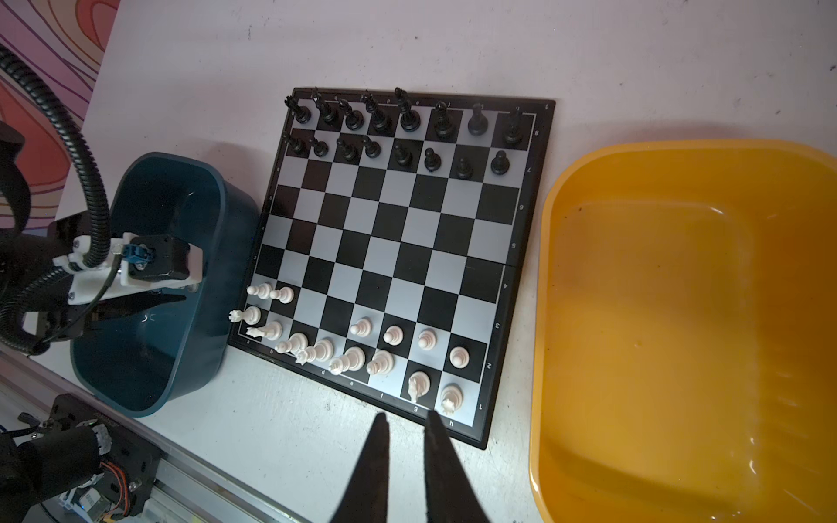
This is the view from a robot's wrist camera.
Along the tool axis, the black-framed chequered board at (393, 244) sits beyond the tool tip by 19.6 cm.
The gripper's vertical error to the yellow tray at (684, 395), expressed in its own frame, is 9.2 cm down.
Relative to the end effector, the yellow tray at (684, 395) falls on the right.
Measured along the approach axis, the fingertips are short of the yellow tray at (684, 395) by 8.7 cm.
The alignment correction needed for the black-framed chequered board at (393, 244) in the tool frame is 0.5 cm to the left and 2.7 cm down.
